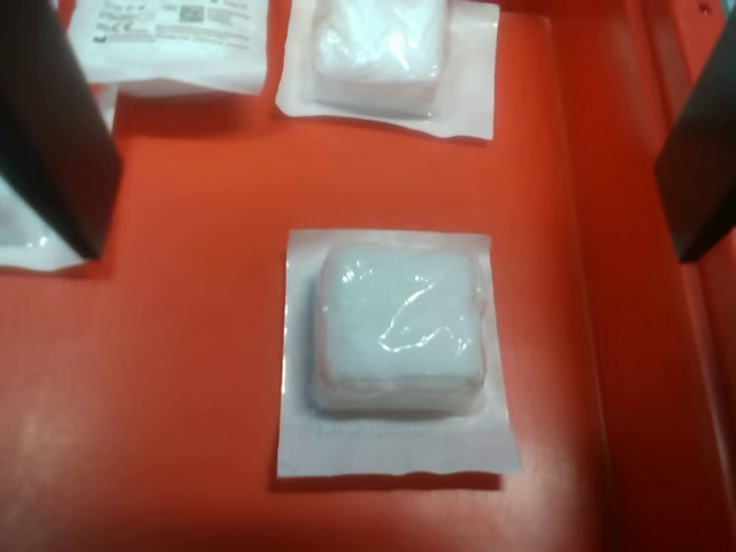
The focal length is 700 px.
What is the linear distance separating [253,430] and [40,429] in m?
0.06

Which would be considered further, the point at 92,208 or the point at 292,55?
the point at 292,55

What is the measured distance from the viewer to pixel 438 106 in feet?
0.91

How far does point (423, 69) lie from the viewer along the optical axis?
260 mm

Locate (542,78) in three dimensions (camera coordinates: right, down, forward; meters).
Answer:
(0.072, -0.079, 0.293)

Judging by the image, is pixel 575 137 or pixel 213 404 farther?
pixel 575 137

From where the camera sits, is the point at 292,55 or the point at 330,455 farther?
the point at 292,55

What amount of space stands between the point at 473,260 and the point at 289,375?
6.9cm

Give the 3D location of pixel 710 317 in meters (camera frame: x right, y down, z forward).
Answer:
(0.085, 0.012, 0.175)

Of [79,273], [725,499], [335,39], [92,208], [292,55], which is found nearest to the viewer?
[92,208]

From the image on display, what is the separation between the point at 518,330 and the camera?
0.24 metres

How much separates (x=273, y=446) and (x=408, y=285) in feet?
0.21

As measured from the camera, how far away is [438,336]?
0.672ft

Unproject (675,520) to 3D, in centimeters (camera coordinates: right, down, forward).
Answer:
(7.9, 6.5, 18.2)

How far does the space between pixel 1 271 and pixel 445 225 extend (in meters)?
0.15

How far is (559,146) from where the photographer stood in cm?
27.7

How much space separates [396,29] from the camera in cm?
26.1

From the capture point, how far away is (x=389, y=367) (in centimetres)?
20.1

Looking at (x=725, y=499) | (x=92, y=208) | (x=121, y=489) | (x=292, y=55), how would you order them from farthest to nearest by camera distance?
1. (x=292, y=55)
2. (x=121, y=489)
3. (x=725, y=499)
4. (x=92, y=208)

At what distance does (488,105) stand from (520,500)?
15.2 centimetres

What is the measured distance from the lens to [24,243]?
0.766 ft

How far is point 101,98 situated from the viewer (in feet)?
0.83

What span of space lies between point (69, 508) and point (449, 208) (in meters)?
0.16
